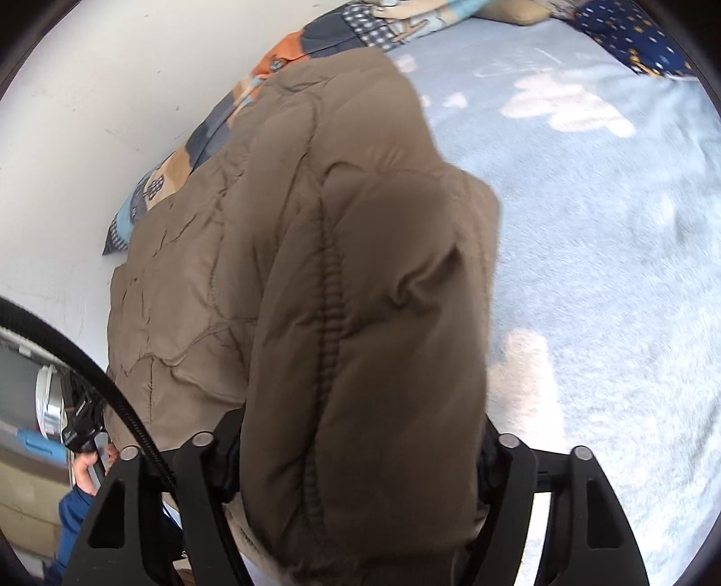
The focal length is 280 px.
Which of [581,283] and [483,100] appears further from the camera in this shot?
[483,100]

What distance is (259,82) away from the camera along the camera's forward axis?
1.455 ft

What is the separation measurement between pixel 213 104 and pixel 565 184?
4.165 feet

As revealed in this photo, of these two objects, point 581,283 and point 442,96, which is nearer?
point 581,283

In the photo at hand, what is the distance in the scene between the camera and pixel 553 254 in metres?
0.12

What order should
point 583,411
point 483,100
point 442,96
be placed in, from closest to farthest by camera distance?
point 583,411, point 483,100, point 442,96

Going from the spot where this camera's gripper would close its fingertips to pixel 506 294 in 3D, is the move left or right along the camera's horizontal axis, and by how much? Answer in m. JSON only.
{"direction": "right", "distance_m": 0.076}

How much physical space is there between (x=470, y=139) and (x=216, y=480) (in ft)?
0.85

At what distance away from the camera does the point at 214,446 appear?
2.76 inches

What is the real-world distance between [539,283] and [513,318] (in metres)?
0.02

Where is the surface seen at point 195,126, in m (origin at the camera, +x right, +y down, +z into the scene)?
(-0.730, -0.830, 0.883)

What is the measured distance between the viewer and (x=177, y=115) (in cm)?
80.4

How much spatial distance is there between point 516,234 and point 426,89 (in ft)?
0.83

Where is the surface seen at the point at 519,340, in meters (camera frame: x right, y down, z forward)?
(0.078, 0.014, 0.115)

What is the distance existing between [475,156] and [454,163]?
0.02 m

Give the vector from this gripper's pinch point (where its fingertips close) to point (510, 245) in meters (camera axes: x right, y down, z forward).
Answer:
(0.085, -0.073, 0.005)

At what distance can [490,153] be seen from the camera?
163mm

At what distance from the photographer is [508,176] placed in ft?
0.49

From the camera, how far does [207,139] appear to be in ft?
1.79

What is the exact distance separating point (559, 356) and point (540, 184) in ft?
0.36

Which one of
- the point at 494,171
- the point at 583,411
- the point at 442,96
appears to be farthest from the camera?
the point at 442,96

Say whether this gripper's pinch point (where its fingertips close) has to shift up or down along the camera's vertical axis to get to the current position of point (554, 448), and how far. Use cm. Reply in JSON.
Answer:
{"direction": "down", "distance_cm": 2.4}

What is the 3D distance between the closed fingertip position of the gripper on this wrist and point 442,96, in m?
0.30

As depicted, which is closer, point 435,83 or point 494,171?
point 494,171

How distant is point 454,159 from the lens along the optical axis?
7.18 inches

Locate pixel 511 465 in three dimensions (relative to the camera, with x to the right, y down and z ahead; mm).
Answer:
(42, 43, 59)

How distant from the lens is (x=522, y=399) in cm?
10.4
